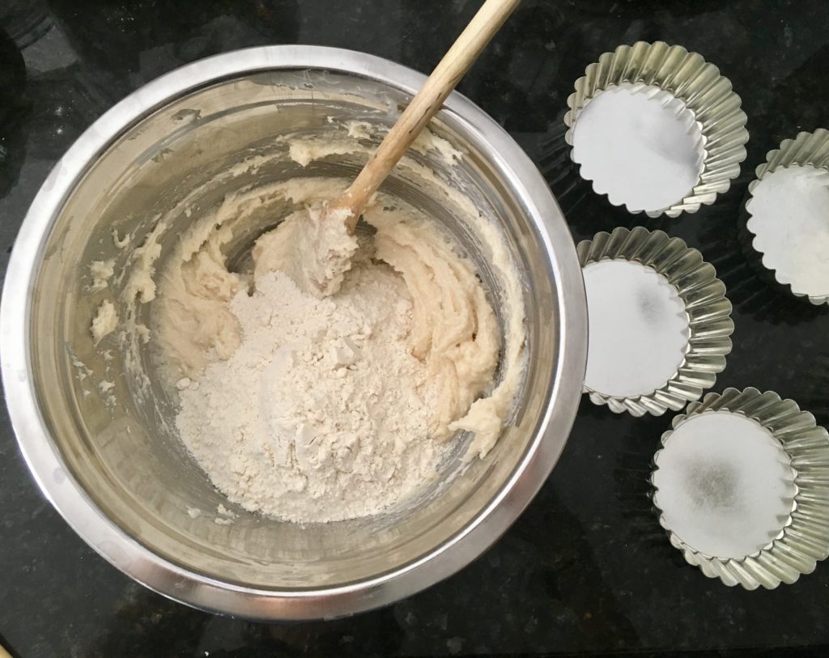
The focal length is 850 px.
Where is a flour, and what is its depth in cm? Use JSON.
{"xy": [316, 401], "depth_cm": 38.4}
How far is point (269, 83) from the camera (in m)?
0.35
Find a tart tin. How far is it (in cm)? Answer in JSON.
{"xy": [651, 320], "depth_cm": 44.8}
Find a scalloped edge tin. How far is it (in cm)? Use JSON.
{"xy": [694, 301], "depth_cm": 45.0}
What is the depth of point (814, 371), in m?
0.46
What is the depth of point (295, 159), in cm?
39.8
